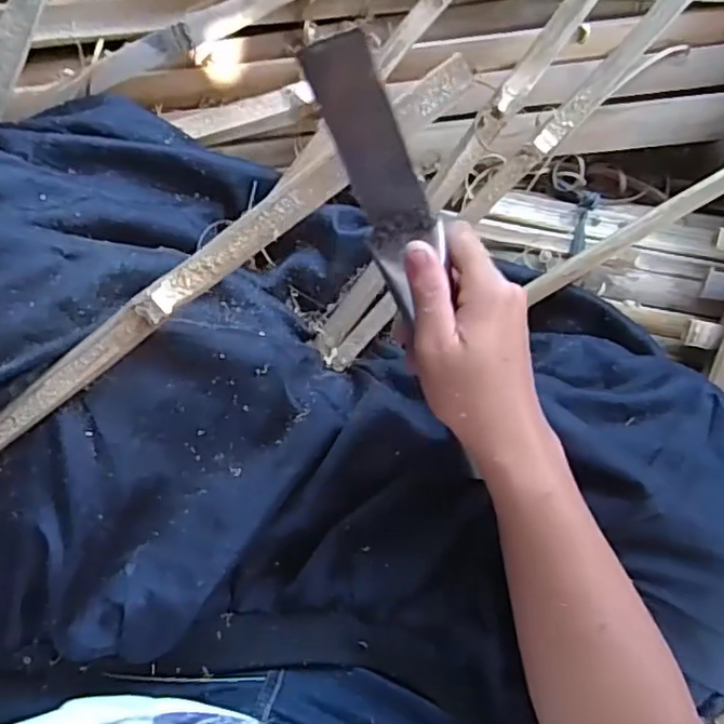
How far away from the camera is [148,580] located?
393 millimetres

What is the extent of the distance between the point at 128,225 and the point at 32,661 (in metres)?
0.285

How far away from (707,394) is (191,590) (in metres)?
0.367

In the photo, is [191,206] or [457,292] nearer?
[457,292]

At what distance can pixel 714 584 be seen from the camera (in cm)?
40.2

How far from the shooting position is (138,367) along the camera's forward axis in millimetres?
393

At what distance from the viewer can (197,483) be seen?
0.421m

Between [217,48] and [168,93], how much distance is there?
52 millimetres

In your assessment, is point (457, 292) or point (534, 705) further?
point (534, 705)

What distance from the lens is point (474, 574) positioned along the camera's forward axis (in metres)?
0.422

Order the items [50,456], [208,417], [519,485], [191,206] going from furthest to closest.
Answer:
[191,206] > [208,417] > [50,456] > [519,485]

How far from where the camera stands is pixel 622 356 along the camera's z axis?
1.586 ft

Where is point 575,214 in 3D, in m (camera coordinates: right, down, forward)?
(0.172, -0.117, 0.530)

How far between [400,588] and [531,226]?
0.979 ft

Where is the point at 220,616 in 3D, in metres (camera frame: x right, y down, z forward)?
(-0.095, 0.173, 0.441)

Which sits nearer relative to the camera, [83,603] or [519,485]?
[519,485]

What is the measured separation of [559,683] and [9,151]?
1.605 ft

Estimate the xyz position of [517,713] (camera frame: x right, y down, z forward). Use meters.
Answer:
(0.095, 0.216, 0.391)

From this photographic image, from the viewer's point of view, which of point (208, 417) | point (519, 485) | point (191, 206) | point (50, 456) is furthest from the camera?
point (191, 206)

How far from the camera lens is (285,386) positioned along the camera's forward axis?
0.447m

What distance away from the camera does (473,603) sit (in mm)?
417

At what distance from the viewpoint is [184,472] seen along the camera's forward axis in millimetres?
418

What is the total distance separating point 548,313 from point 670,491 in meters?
0.182
